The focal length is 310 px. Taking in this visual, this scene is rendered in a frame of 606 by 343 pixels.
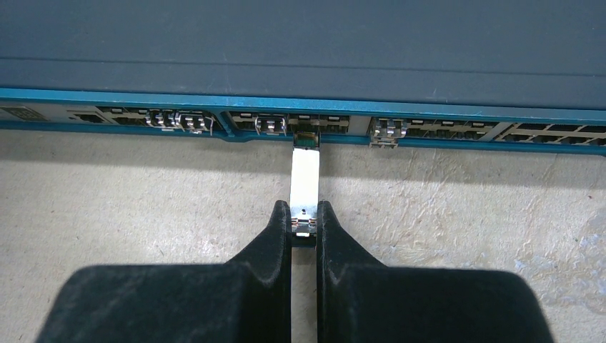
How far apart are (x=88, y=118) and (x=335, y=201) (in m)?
0.139

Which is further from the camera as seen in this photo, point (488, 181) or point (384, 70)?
point (488, 181)

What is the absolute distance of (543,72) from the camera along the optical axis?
0.134 metres

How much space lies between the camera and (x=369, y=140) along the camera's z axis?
15.6cm

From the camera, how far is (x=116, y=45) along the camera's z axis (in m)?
0.146

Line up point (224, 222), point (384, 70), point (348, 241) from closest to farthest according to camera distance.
point (348, 241), point (384, 70), point (224, 222)

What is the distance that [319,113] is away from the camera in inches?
5.33

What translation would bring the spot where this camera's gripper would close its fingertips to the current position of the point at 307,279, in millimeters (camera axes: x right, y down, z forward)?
(1, 25, 5)

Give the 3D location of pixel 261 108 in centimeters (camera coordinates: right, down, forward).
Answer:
(-2.1, -2.9, 13.5)

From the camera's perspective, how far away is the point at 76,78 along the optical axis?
0.463 feet

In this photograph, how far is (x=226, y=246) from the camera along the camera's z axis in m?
0.159

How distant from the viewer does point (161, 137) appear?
178 mm

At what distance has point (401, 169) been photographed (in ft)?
0.548

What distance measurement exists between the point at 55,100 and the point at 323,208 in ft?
0.428

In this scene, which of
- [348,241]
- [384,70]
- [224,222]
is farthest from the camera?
[224,222]

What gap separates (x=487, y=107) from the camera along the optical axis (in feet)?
0.427

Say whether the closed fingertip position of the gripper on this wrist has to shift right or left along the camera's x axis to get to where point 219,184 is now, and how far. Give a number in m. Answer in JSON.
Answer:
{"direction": "left", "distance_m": 0.047}

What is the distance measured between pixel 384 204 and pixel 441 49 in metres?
0.078

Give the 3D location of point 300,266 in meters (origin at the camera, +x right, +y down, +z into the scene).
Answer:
(-0.004, 0.045, 0.154)

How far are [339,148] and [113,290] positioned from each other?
146 millimetres

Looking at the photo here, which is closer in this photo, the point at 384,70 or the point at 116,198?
the point at 384,70

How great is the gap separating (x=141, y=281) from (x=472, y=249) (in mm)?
158

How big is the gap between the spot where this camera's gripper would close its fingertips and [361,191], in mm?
39

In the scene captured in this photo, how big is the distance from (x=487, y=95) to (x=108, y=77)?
169 millimetres

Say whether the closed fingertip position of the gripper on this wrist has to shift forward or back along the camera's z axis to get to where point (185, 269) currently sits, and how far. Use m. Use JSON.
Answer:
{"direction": "back", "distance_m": 0.113}

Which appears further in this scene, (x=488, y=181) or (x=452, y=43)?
(x=488, y=181)

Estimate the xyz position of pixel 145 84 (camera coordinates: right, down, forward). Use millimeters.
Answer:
(-74, -41, 139)
